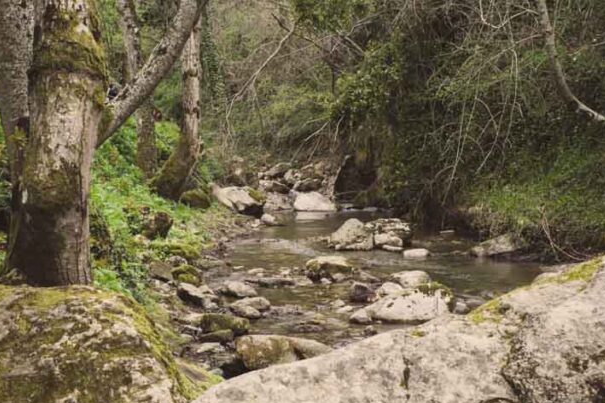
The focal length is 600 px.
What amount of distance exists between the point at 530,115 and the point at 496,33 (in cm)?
267

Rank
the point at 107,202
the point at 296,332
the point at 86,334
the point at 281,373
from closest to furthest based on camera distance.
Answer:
the point at 281,373 → the point at 86,334 → the point at 296,332 → the point at 107,202

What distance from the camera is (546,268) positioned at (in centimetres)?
940

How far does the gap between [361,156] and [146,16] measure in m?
9.68

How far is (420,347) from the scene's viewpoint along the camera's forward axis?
6.92ft

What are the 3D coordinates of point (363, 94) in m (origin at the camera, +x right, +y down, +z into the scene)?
(1.39, -2.45, 14.30)

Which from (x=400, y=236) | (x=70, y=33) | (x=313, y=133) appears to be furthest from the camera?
(x=313, y=133)

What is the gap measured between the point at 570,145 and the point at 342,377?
11.2 meters

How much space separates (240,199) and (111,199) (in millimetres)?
7232

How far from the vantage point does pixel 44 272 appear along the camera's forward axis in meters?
3.36

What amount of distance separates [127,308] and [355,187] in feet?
52.5

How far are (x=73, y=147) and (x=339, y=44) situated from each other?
1371 cm

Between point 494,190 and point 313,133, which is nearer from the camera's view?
point 494,190

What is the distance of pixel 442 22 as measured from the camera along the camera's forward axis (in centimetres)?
1368

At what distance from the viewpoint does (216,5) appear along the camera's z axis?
18688 millimetres

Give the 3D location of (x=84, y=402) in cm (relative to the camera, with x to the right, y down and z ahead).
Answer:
(-85, 78, 225)

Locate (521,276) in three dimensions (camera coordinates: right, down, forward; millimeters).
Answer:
(3221, 1121, 9078)

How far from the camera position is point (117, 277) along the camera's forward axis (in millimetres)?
5558

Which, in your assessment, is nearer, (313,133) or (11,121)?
(11,121)

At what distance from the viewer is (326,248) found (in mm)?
11646

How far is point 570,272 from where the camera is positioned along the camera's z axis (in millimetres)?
2499

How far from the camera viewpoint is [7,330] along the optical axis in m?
2.51
